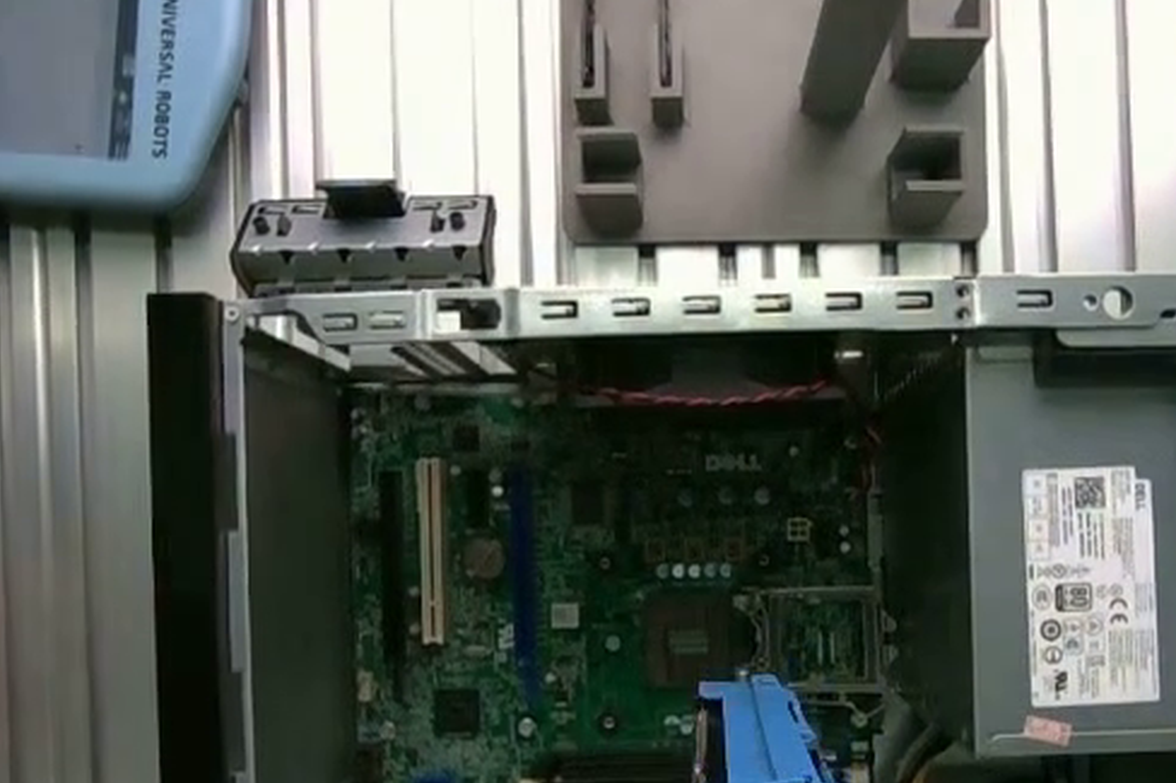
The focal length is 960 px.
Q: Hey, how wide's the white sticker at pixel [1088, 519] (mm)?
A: ~43 millimetres
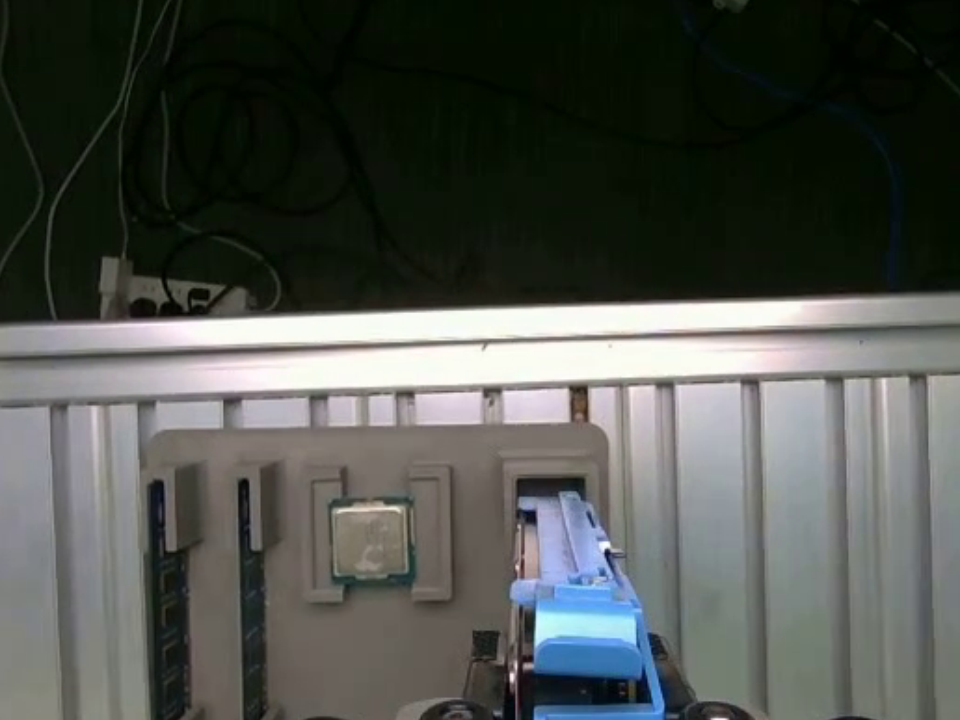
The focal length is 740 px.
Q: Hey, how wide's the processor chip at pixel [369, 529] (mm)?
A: ~35 millimetres
